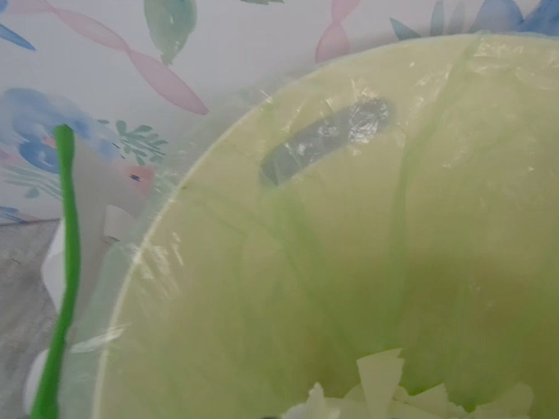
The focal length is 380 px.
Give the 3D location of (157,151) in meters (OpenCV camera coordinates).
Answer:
(-0.154, -0.069, 0.527)

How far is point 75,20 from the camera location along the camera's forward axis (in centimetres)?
39.3

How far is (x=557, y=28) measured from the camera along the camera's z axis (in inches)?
12.56

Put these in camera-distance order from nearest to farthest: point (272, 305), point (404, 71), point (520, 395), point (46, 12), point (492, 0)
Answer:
point (404, 71), point (272, 305), point (520, 395), point (492, 0), point (46, 12)

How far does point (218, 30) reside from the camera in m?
0.38

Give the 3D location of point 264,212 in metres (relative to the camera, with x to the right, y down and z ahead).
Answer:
(-0.007, 0.002, 0.219)

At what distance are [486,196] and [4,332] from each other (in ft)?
2.08

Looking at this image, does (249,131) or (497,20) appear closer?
(249,131)

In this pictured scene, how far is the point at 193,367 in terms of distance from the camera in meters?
0.18

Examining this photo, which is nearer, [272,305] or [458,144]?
[458,144]

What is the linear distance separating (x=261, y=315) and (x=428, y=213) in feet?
0.41

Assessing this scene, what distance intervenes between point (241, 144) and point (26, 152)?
1.552ft

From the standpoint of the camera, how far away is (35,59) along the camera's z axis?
0.43 metres

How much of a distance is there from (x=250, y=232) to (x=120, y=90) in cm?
31.3

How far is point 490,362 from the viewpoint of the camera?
29.0cm

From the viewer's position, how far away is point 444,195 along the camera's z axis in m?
0.23

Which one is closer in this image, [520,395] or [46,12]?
[520,395]

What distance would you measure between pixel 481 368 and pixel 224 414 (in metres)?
0.23

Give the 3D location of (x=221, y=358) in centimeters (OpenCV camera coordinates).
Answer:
(-2.9, 7.2, 20.1)

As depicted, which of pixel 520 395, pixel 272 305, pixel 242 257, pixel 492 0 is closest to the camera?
pixel 242 257

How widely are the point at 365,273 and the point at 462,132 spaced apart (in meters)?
0.12

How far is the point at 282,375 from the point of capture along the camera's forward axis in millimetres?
256

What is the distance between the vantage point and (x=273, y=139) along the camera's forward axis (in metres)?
0.21
